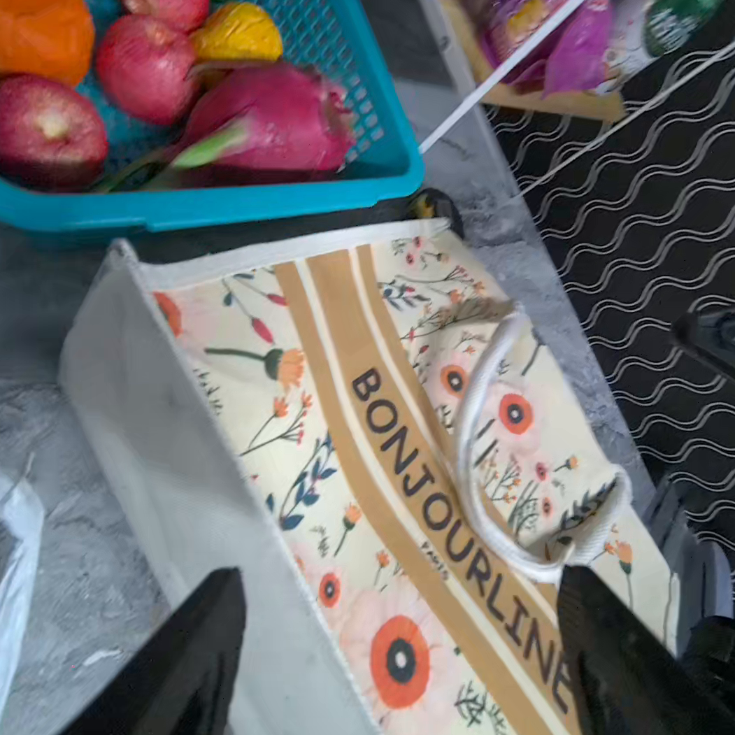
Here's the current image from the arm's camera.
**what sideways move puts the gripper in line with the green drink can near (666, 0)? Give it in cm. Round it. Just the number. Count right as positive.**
21

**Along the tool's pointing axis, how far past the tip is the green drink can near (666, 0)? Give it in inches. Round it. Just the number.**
15

